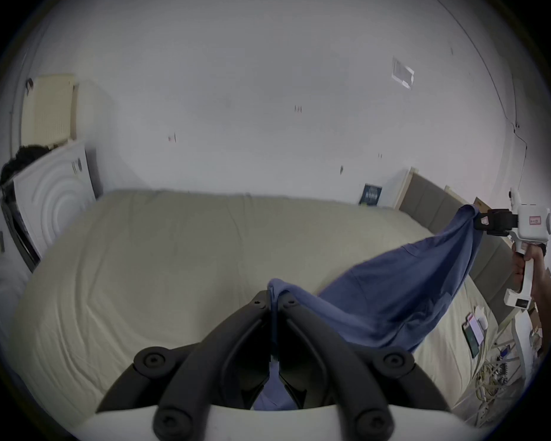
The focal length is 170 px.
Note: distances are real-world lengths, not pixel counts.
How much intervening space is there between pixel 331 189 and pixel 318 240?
0.525 metres

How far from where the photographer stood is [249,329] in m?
0.066

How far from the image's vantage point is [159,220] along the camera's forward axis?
549 mm

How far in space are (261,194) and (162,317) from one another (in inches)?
31.28

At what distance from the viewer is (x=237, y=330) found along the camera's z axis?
0.064 meters

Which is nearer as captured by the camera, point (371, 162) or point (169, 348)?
point (169, 348)

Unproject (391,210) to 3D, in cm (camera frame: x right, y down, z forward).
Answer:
(83.2, -6.9, 102.8)

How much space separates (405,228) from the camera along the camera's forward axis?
80.6 centimetres

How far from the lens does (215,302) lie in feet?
1.141

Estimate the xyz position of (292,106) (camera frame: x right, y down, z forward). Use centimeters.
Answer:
(8.5, -57.4, 72.4)

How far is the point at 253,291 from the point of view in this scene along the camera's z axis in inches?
15.49

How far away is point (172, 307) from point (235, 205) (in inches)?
20.32

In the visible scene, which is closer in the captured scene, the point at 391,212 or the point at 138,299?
the point at 138,299

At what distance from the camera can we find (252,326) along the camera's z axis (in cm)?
6.9

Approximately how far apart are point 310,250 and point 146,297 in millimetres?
509

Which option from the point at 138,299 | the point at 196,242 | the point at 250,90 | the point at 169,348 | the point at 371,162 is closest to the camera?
the point at 169,348

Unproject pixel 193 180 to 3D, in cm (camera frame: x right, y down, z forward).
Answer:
(-45.6, -22.4, 85.0)

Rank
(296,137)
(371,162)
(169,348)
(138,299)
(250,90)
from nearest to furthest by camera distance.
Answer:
1. (169,348)
2. (138,299)
3. (250,90)
4. (296,137)
5. (371,162)

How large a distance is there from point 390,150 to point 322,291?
3.489ft

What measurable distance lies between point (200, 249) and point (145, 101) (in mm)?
852

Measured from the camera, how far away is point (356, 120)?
0.790 meters

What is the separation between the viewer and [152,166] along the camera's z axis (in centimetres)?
76.0

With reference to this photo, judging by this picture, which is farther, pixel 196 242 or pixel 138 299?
pixel 196 242
